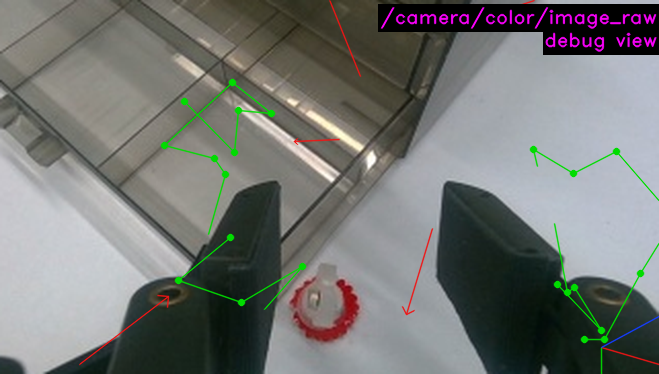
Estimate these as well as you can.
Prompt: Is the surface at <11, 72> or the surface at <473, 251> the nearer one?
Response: The surface at <473, 251>.

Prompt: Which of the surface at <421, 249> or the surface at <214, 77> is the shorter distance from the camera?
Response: The surface at <421, 249>.

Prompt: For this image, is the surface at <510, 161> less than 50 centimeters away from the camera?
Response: Yes.

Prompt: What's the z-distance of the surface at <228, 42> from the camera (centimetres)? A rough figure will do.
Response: 21 centimeters.

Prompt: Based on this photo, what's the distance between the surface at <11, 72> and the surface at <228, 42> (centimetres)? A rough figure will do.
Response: 10 centimeters.

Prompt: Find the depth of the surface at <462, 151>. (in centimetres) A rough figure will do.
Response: 19 centimeters.

